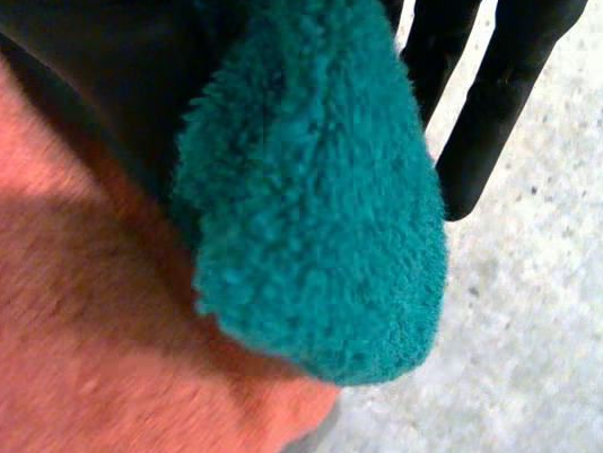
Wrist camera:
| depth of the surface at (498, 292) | 52.0 cm |
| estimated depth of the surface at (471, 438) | 50.4 cm |
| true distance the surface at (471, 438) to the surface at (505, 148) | 34.5 cm |
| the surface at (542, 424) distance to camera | 49.4 cm |
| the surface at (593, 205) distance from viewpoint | 51.5 cm |
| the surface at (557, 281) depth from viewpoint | 51.0 cm |
